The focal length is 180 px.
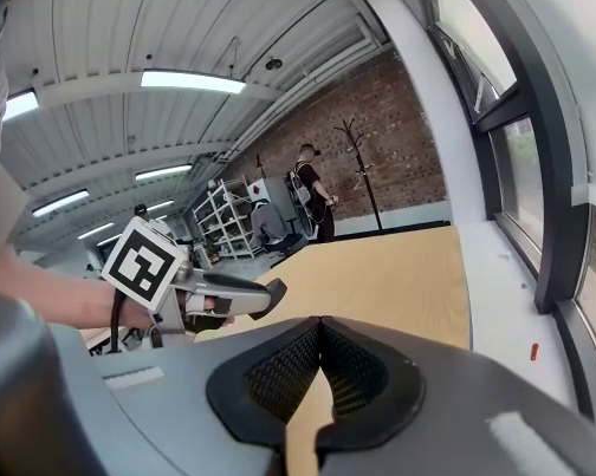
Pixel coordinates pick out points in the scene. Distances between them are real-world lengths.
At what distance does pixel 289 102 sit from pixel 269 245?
2.32m

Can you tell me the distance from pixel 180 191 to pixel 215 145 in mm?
2652

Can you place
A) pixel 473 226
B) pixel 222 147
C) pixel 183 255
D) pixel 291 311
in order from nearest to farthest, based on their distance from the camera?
pixel 183 255, pixel 291 311, pixel 473 226, pixel 222 147

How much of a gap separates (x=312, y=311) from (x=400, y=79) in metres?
2.82

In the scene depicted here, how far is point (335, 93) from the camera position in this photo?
7.206ft

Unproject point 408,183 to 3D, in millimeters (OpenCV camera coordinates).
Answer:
(1521, -753, 2115)

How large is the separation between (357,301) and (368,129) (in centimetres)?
263.0

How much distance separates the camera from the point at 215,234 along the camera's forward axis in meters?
5.38

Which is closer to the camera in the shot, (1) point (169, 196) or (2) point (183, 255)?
(2) point (183, 255)

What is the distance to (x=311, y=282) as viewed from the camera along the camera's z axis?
45.7 cm

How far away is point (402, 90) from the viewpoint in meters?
1.63

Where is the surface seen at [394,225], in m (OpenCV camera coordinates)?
(1.481, -0.193, 2.495)

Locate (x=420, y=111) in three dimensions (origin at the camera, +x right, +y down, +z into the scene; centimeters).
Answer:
(150.7, -160.4, 162.0)

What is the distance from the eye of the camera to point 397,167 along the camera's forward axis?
2.11 meters

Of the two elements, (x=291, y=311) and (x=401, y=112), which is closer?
(x=291, y=311)

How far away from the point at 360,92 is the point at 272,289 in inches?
113.58

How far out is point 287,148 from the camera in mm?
3167

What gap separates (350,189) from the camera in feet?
8.95

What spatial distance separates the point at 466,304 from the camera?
0.18m

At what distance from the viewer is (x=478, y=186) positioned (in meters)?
0.86

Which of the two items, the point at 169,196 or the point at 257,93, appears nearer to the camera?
the point at 257,93

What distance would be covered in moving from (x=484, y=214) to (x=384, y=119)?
1.81 meters

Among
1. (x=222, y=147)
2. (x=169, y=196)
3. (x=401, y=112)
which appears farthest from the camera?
(x=169, y=196)
